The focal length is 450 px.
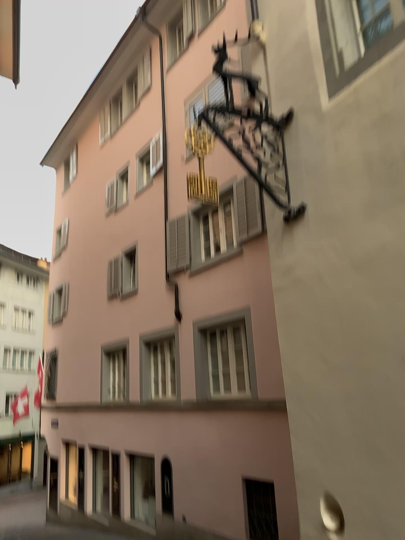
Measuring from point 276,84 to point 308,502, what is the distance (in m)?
3.55

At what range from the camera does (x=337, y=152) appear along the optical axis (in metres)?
3.38

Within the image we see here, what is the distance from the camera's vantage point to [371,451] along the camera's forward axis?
2.94m

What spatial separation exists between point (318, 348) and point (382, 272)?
82 cm

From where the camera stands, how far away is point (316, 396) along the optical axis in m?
3.45

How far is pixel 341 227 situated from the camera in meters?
3.31

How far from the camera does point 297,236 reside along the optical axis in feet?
12.4

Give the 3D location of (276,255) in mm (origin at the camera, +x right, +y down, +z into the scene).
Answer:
(652, -118, 4027)

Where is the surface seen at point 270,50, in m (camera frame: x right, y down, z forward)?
(0.63, -2.06, 4.27)

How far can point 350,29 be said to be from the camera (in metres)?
3.63

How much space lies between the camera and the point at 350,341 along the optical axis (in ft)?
10.4

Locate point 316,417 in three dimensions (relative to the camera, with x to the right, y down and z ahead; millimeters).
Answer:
(861, 1136, 3436)

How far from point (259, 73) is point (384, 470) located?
3.48 m

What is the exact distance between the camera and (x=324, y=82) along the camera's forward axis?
3.58 meters

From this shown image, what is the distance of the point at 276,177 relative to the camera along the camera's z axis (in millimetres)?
4059

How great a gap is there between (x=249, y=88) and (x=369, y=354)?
2.44 metres
